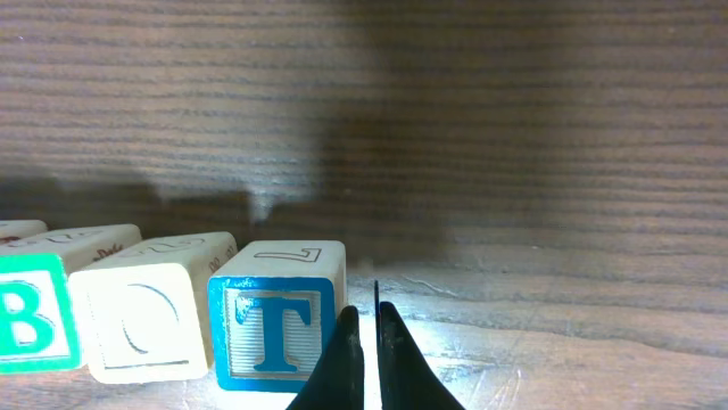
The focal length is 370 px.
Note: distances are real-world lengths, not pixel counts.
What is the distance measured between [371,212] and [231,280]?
4.5 centimetres

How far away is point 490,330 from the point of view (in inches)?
4.56

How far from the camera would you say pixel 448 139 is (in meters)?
0.106

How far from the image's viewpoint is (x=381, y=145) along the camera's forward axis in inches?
4.24

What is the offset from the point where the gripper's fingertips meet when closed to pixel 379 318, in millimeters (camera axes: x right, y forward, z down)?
(5, -6, -7)

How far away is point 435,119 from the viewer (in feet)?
0.347

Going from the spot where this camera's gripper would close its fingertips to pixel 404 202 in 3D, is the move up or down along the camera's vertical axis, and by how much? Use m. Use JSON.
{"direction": "up", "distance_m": 0.035}

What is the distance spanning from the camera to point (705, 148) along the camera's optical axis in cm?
10.4

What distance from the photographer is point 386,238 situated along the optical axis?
112 millimetres

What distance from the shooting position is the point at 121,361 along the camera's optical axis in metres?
0.090

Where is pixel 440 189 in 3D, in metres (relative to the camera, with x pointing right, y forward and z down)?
(0.024, 0.109, -0.004)

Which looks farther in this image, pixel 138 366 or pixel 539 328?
pixel 539 328

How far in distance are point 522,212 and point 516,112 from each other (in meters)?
0.029

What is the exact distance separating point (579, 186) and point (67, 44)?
155 mm

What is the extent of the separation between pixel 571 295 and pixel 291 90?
10.5 centimetres

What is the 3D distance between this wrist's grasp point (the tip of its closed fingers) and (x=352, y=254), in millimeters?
27

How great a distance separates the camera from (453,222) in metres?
0.110

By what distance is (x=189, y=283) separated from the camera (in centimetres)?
8.5

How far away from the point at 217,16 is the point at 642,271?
0.478 ft

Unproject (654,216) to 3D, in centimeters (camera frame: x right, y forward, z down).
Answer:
(8.7, 10.8, 0.4)

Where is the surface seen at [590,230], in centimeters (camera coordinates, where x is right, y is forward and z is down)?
(6.9, 10.9, 0.8)

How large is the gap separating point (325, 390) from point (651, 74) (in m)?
0.116

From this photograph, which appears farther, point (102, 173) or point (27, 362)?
point (102, 173)

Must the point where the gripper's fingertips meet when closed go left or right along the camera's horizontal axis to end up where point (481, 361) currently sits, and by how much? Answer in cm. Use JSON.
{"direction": "right", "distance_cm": 3.9}
